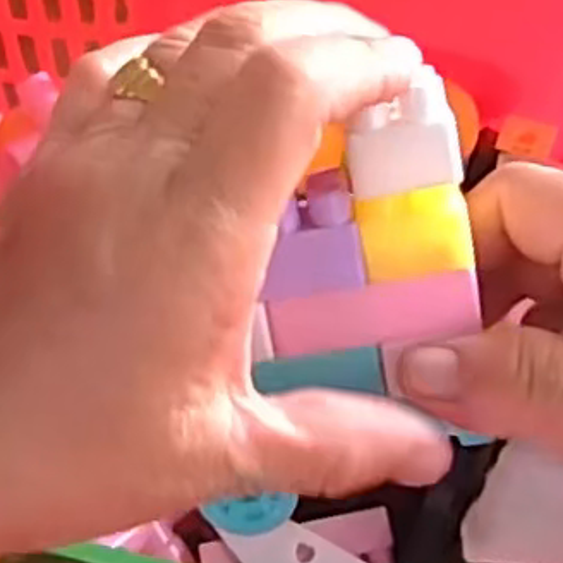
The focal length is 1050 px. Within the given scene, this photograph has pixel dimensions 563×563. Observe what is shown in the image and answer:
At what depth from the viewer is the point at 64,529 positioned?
8.29 inches

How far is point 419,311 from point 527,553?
0.06 m

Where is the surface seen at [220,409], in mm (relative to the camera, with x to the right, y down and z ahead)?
(-13, 26, 214)

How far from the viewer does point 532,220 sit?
24.3 centimetres

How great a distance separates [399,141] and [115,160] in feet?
0.20

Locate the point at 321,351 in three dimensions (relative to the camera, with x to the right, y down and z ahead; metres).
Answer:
(0.009, 0.016, 0.245)

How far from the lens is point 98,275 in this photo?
0.20 metres

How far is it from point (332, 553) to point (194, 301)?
21.4 cm

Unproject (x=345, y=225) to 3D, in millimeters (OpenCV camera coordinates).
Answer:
(14, -12, 235)

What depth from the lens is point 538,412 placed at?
226 mm

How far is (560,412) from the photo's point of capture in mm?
222

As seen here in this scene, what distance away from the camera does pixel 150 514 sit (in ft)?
0.70

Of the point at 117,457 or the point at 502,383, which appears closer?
the point at 117,457

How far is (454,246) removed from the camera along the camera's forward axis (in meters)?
0.24

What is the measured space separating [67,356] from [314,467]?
0.183 ft

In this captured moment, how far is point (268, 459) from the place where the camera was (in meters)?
0.21

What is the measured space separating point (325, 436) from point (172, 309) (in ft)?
0.15

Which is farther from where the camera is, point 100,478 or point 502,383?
point 502,383

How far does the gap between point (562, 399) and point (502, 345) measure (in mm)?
17

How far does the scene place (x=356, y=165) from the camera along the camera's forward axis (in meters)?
0.23
